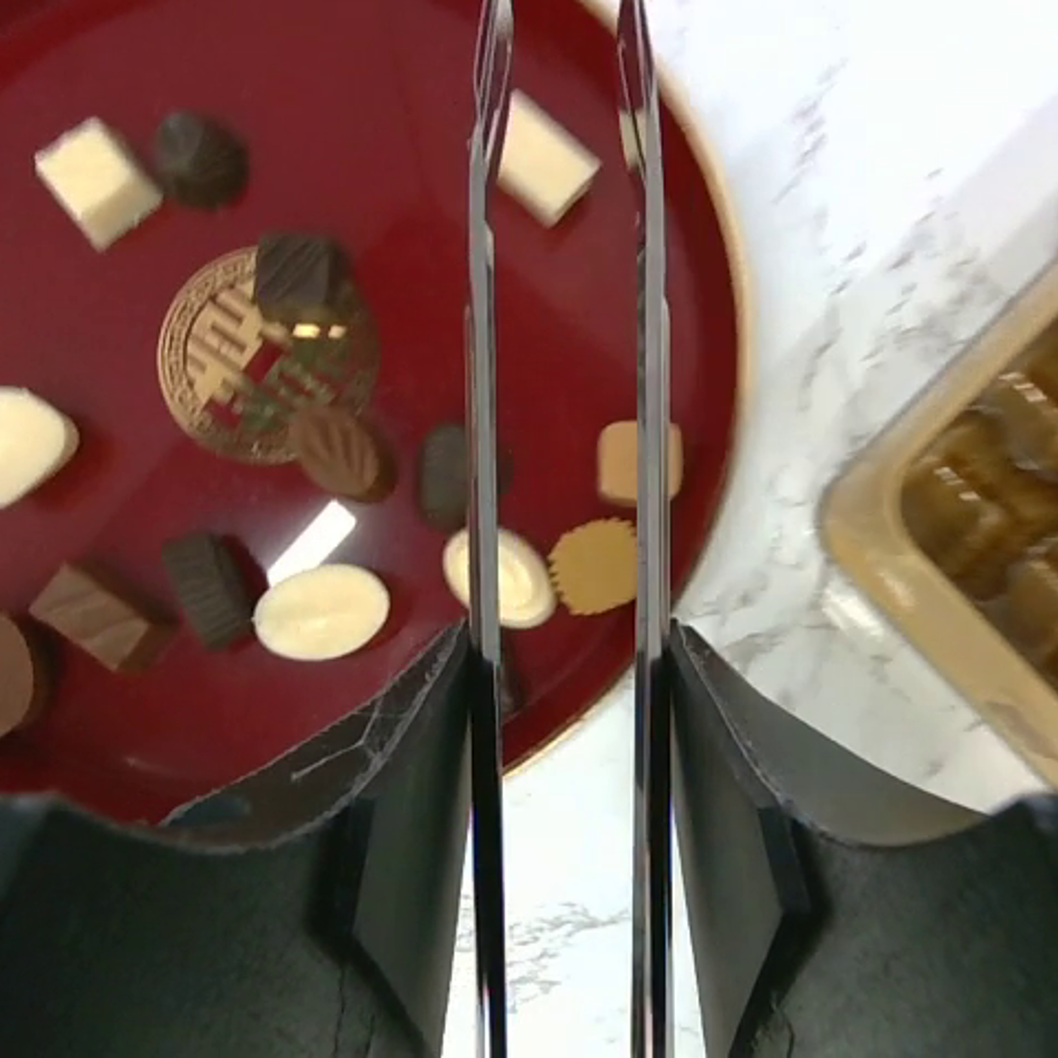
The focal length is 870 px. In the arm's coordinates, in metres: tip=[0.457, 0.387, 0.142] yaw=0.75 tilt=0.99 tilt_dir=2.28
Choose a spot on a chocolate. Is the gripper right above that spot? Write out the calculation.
Chocolate: pixel (102, 616)
Where the gripper would land: (548, 644)
Offset right in the picture: about -0.131 m
Offset up in the picture: about 0.009 m
Picture right, in the arm's axes = (cos(yaw), sin(yaw)) = (cos(0.75), sin(0.75)) = (0.732, 0.682)
Picture up, in the arm's axes = (-sin(yaw), cos(yaw)) = (-0.682, 0.732)
Move = offset right * picture right + offset up * picture up = -0.131 * (0.732, 0.682) + 0.009 * (-0.682, 0.732) = (-0.102, -0.083) m
New position = tip + move = (0.457, 0.387) + (-0.102, -0.083) = (0.355, 0.304) m
Distance to move = sqrt((-0.102)^2 + (-0.083)^2) = 0.132 m
Lined up (within 0.02 m)? 0.132 >= 0.02, so no
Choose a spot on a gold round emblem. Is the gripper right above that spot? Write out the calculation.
Gold round emblem: pixel (234, 373)
Where the gripper would land: (548, 644)
Offset right in the picture: about -0.100 m
Offset up in the picture: about 0.086 m
Picture right, in the arm's axes = (cos(yaw), sin(yaw)) = (cos(0.75), sin(0.75)) = (0.732, 0.682)
Picture up, in the arm's axes = (-sin(yaw), cos(yaw)) = (-0.682, 0.732)
Move = offset right * picture right + offset up * picture up = -0.100 * (0.732, 0.682) + 0.086 * (-0.682, 0.732) = (-0.132, -0.005) m
New position = tip + move = (0.457, 0.387) + (-0.132, -0.005) = (0.325, 0.382) m
Distance to move = sqrt((-0.132)^2 + (-0.005)^2) = 0.132 m
Lined up (within 0.02 m)? 0.132 >= 0.02, so no
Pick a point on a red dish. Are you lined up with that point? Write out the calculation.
Red dish: pixel (347, 93)
Where the gripper would land: (548, 644)
Offset right in the picture: about -0.067 m
Offset up in the picture: about 0.183 m
Picture right, in the arm's axes = (cos(yaw), sin(yaw)) = (cos(0.75), sin(0.75)) = (0.732, 0.682)
Picture up, in the arm's axes = (-sin(yaw), cos(yaw)) = (-0.682, 0.732)
Move = offset right * picture right + offset up * picture up = -0.067 * (0.732, 0.682) + 0.183 * (-0.682, 0.732) = (-0.174, 0.088) m
New position = tip + move = (0.457, 0.387) + (-0.174, 0.088) = (0.283, 0.475) m
Distance to move = sqrt((-0.174)^2 + 0.088^2) = 0.195 m
Lined up (within 0.02 m)? 0.195 >= 0.02, so no
